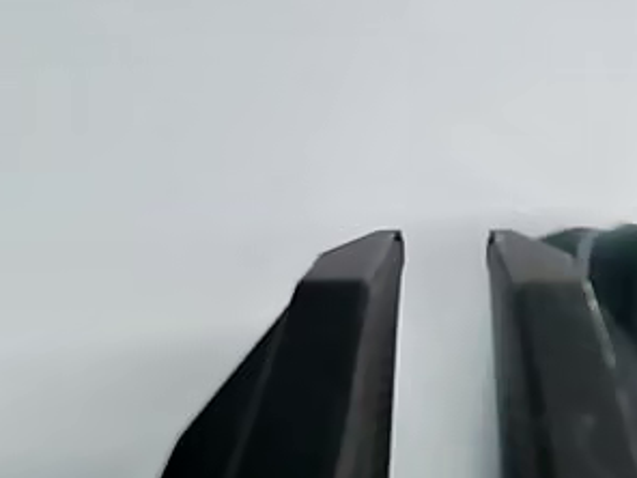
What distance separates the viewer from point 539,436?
60 millimetres

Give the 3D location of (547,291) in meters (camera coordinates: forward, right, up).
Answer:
(0.073, 0.026, -0.006)

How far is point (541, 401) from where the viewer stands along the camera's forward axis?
62 mm

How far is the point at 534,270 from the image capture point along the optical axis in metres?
0.077

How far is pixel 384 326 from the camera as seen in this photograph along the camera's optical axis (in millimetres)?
74

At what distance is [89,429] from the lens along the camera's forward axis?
135 mm

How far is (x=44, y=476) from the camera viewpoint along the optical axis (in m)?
0.127

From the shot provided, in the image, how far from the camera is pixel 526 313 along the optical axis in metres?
0.070

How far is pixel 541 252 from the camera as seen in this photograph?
81 millimetres

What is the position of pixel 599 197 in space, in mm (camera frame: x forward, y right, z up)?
(151, 68, 10)

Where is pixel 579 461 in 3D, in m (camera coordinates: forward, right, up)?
(0.057, 0.023, -0.020)

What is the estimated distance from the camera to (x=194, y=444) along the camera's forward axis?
67 mm
